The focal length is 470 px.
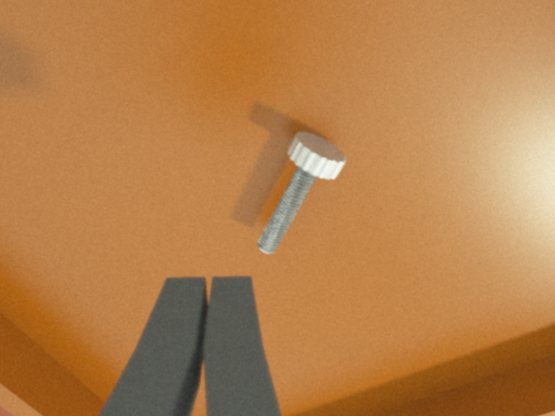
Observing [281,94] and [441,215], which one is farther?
[441,215]

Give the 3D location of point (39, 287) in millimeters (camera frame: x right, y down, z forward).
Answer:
(-76, 25, 149)

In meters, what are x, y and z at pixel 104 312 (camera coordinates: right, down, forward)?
(-0.058, 0.035, 0.156)

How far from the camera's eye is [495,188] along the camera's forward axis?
137mm

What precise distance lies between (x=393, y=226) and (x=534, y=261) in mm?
50

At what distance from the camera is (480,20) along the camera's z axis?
0.113 meters

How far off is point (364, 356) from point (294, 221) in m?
0.066

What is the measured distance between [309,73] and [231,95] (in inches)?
0.80

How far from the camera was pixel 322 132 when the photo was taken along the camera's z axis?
126 mm

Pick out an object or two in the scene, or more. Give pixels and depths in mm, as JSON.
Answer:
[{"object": "tray", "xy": [186, 165], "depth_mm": 129}, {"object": "bolt", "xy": [311, 161], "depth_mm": 115}]

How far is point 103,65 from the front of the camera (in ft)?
0.374

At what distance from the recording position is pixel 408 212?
0.140 m

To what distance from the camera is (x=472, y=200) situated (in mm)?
139

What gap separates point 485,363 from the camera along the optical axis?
0.581ft

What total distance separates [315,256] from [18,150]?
89 mm

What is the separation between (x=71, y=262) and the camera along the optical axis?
0.475 ft
